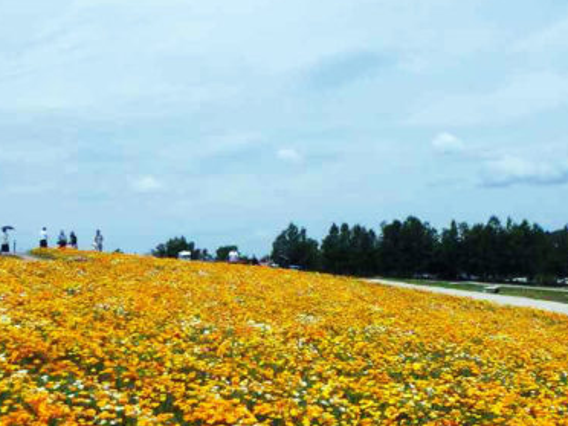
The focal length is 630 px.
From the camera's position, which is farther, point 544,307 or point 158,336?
point 544,307

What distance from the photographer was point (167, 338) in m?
12.5

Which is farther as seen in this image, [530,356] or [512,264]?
[512,264]

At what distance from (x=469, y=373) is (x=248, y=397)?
464 cm

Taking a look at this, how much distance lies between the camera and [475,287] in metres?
38.3

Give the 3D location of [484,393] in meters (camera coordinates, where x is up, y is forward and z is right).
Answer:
(-2.87, 9.65, 3.18)

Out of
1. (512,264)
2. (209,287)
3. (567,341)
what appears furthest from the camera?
(512,264)

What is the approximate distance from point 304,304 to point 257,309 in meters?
2.02

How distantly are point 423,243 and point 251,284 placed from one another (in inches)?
2199

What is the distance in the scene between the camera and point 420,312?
19309 millimetres

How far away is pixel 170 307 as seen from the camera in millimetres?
15953

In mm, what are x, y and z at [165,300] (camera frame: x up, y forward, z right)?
(-2434, 17382, -3196)

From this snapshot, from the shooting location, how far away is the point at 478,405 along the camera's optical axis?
9092 mm

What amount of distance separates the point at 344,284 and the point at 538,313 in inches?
344

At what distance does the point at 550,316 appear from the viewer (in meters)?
21.8

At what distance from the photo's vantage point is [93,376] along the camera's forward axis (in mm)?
9851

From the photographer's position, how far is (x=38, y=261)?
1103 inches

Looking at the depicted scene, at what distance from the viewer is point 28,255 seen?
33.6 m

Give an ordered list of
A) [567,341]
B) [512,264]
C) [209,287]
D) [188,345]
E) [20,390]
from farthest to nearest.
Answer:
1. [512,264]
2. [209,287]
3. [567,341]
4. [188,345]
5. [20,390]

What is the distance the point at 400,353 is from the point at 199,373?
444 cm

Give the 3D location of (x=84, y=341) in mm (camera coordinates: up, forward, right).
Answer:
(-2292, 11213, -3477)

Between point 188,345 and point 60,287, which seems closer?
point 188,345

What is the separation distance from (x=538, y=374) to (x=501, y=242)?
68002mm
